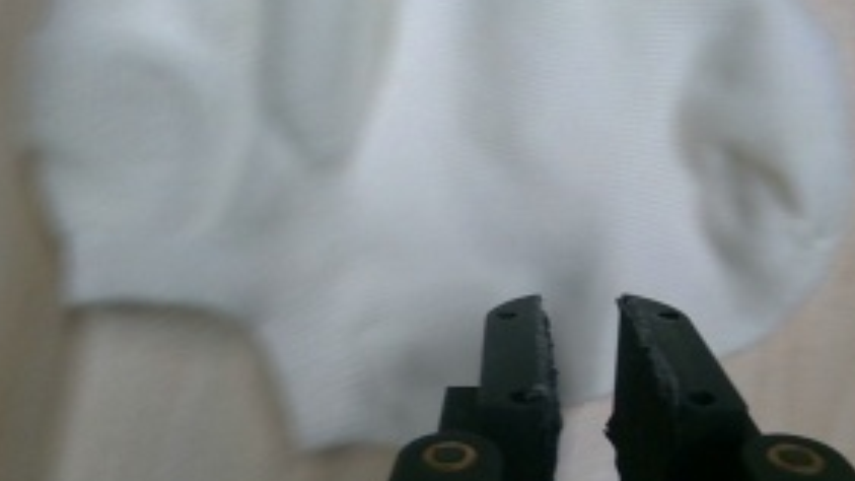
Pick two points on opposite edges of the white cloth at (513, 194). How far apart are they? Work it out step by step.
Actual size ≈ 15.0 cm
Edges: (47, 194), (844, 194)
Size in the image = 844 − 47 = 797 px
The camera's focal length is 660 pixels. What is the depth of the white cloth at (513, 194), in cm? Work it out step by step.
Depth = focal length × actual size / size in the image = 660 × 15.0 / 797 = 12.4 cm
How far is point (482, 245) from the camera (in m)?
0.124
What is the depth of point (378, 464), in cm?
12.1
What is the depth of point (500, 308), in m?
0.099
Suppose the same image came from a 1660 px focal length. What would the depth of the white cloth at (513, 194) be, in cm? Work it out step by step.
Depth = focal length × actual size / size in the image = 1660 × 15.0 / 797 = 31.2 cm
